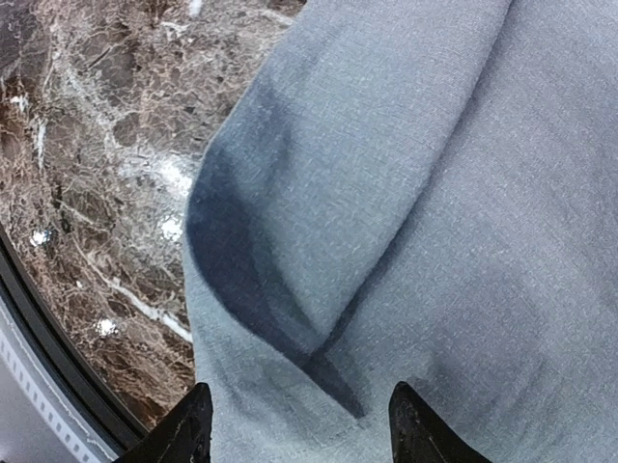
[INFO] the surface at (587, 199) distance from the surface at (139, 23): 7.9in
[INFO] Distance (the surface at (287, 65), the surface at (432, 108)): 2.0in
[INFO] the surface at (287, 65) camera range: 4.1in
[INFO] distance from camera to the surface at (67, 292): 6.1in
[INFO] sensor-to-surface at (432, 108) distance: 3.7in
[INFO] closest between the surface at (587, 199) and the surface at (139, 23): The surface at (587, 199)
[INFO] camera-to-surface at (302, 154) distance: 4.2in
